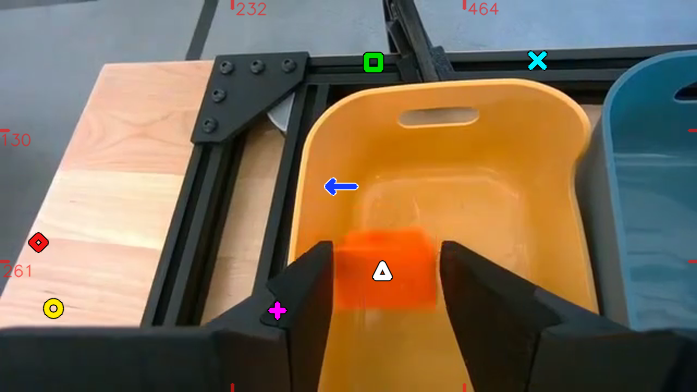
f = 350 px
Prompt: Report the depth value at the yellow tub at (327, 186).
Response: The yellow tub at (327, 186) sits about 159 millimeters away.

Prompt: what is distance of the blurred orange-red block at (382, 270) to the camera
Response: 115 millimeters from the camera.

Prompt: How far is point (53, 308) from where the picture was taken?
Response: About 190 millimeters.

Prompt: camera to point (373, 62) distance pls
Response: I'd estimate 202 millimeters.

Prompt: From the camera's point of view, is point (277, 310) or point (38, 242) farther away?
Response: Point (38, 242) is farther.

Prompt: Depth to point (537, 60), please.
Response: 181 millimeters or so.

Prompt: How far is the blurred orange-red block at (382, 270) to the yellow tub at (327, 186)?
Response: Roughly 56 millimeters.

